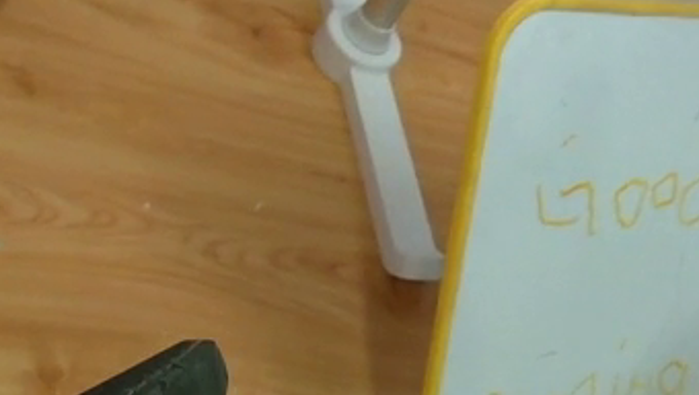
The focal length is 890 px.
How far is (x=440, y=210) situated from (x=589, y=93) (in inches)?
9.51

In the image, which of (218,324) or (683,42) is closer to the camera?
(683,42)

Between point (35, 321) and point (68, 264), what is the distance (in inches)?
1.42

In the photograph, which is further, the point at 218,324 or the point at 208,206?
the point at 208,206

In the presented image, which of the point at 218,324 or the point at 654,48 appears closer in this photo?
the point at 654,48

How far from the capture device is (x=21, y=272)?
0.461 metres

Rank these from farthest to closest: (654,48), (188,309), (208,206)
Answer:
(208,206) → (188,309) → (654,48)

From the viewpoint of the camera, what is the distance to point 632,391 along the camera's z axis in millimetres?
473

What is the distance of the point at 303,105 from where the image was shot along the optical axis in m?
0.600

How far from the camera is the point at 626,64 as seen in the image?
1.215 feet

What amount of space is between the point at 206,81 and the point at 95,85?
0.068 metres

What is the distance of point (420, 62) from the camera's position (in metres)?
0.672

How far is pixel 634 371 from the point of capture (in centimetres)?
46.7

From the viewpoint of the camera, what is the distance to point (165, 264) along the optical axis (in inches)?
19.47

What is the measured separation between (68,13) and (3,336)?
0.698 feet

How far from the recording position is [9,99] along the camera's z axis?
514 millimetres

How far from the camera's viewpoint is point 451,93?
26.29 inches

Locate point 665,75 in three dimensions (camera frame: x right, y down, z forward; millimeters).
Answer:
(141, -55, 386)

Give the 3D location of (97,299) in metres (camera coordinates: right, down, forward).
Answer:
(-0.125, 0.052, 0.469)

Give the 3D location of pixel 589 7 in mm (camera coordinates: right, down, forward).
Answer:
(95, -76, 349)

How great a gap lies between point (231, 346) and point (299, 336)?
0.130ft

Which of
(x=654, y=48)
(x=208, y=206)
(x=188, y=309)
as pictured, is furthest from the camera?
(x=208, y=206)

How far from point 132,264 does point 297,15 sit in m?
0.239
